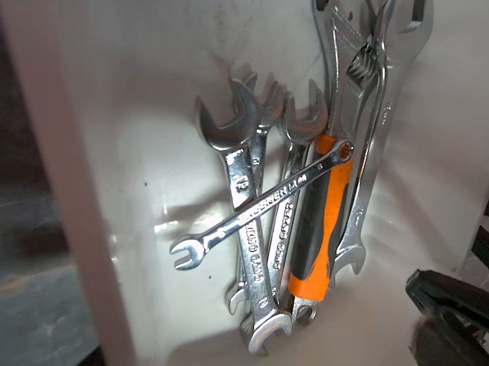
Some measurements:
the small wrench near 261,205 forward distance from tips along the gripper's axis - 5cm
